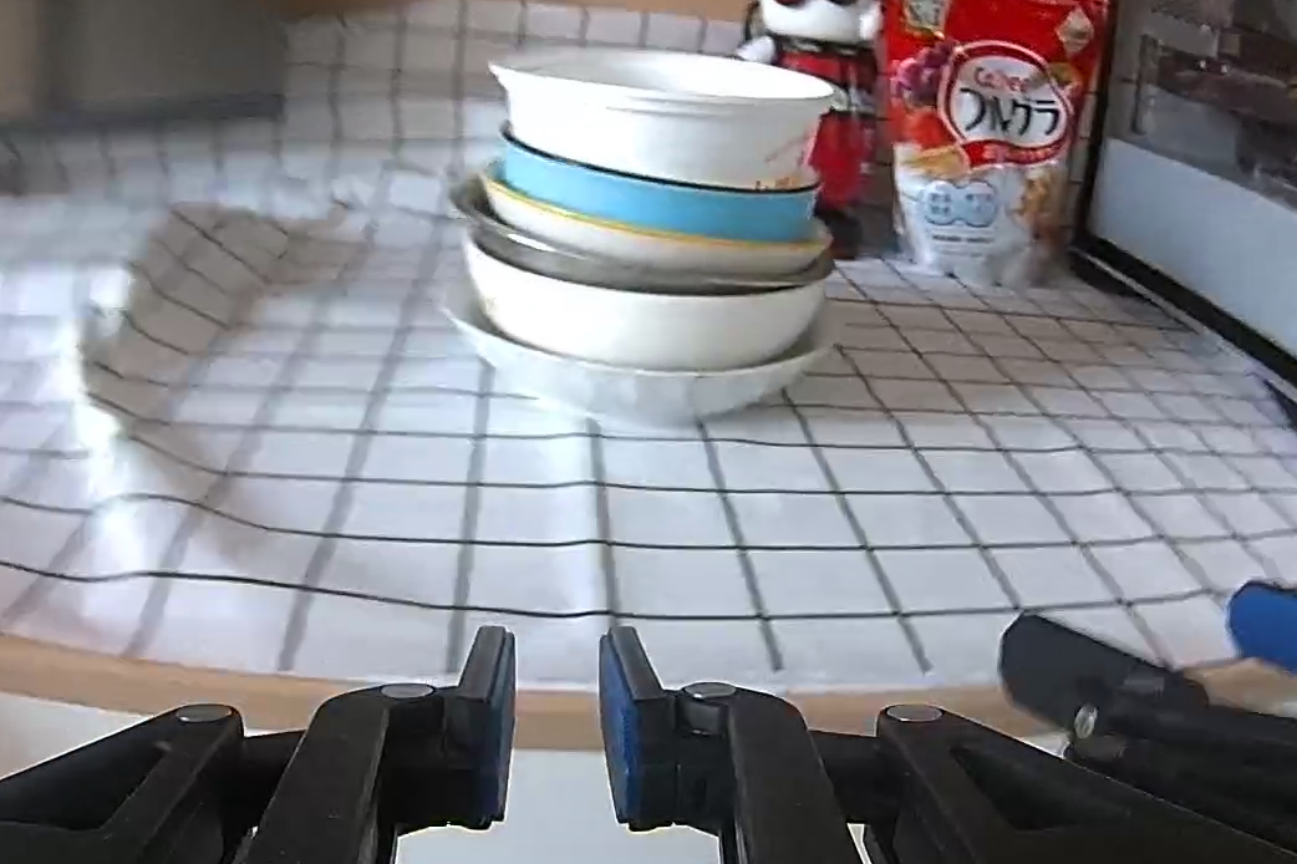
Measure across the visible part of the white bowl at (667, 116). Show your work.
True size ≈ 12.4 cm
Edge pixels: (507, 96), (812, 133)
Size in pixels = √((812 - 507)² + (133 - 96)²) = 307 px
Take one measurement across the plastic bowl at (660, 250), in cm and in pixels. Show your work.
True size ≈ 13.9 cm
Edge pixels: (491, 209), (818, 258)
Size in pixels = √((818 - 491)² + (258 - 209)²) = 331 px
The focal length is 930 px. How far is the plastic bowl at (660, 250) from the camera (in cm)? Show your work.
Depth = focal length × true size / size in pixels = 930 × 13.9 / 331 = 39.1 cm
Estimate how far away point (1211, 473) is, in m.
0.389
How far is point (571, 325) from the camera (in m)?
0.371
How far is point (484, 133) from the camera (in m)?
0.682
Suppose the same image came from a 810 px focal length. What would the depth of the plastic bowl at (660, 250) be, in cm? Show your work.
Depth = focal length × true size / size in pixels = 810 × 13.9 / 331 = 34.0 cm
